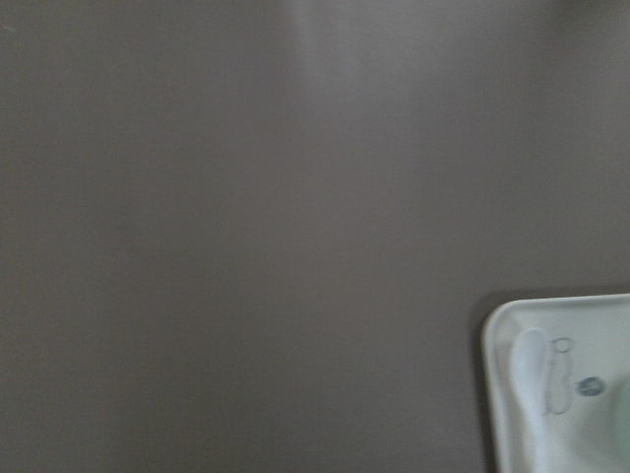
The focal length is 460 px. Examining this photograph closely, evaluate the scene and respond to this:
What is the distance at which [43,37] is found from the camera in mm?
298

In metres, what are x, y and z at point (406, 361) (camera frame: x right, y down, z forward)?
(0.071, 0.095, 0.358)

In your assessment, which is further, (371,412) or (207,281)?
(371,412)

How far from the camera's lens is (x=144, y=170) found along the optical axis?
0.31 m

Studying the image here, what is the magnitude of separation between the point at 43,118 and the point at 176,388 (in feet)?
0.65

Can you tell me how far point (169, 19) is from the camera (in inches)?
12.65

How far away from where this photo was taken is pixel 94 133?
0.30 m

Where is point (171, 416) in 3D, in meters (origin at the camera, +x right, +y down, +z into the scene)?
(-0.097, 0.119, 0.308)

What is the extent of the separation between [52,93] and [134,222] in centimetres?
9.8

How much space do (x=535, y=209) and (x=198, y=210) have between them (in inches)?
11.33

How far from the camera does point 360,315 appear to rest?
35.1 centimetres

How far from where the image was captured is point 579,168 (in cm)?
42.1

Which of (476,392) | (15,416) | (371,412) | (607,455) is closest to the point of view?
(15,416)

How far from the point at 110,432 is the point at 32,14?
277mm

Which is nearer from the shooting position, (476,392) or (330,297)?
(330,297)

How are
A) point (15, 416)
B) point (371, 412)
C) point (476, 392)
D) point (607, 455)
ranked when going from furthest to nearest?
1. point (607, 455)
2. point (476, 392)
3. point (371, 412)
4. point (15, 416)

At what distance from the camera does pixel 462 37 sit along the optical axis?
0.39 metres

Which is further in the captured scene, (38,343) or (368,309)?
(368,309)

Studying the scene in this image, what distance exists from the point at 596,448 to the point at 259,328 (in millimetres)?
319

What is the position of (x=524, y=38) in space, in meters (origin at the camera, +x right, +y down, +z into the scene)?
(0.188, -0.180, 0.411)

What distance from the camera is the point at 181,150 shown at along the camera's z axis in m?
0.32

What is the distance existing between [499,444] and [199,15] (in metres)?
0.41

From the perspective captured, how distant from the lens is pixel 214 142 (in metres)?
0.33
